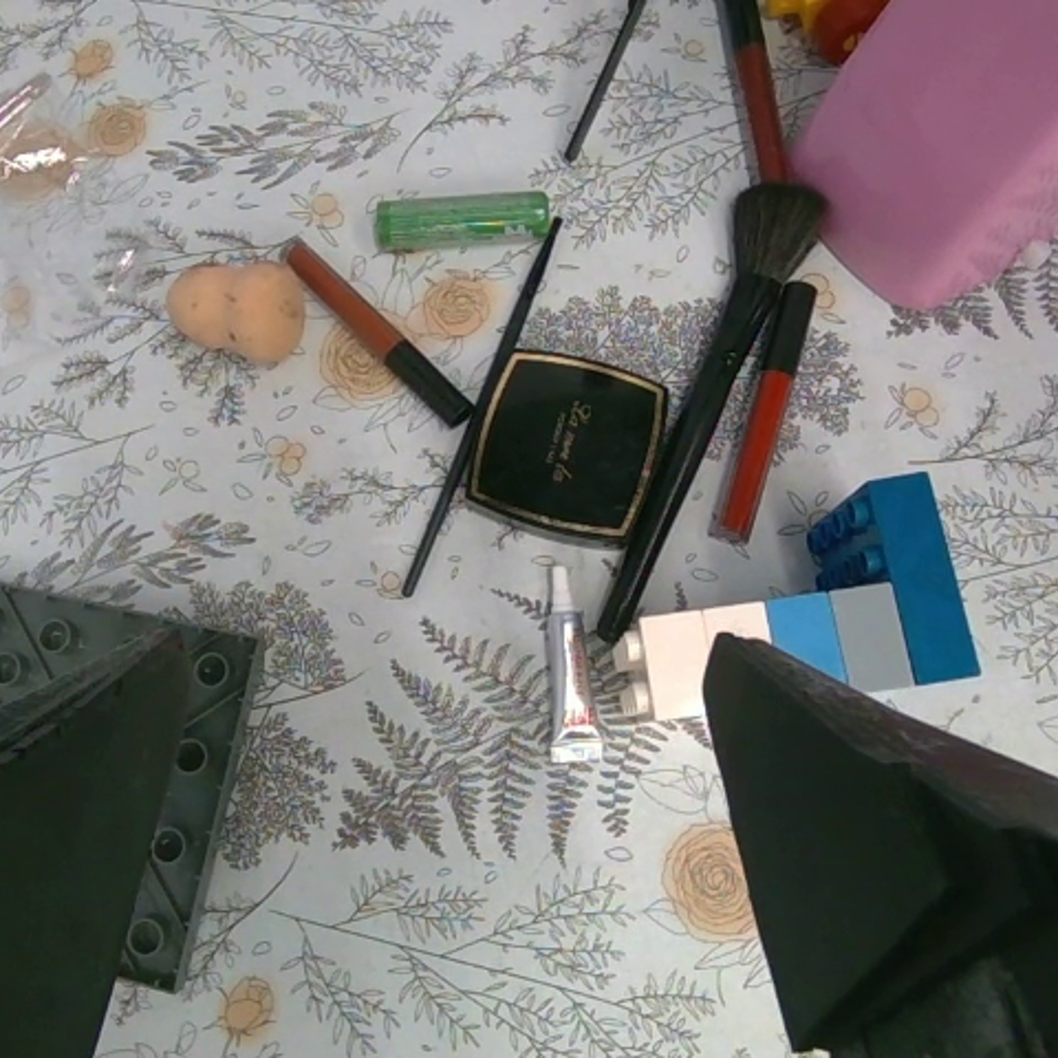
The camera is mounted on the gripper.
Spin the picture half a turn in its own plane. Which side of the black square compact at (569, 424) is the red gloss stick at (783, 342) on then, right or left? left
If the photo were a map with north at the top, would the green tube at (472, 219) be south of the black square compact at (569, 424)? no
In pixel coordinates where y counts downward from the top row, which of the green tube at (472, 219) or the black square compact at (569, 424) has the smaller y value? the green tube
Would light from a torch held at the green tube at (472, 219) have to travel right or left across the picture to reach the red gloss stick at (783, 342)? right
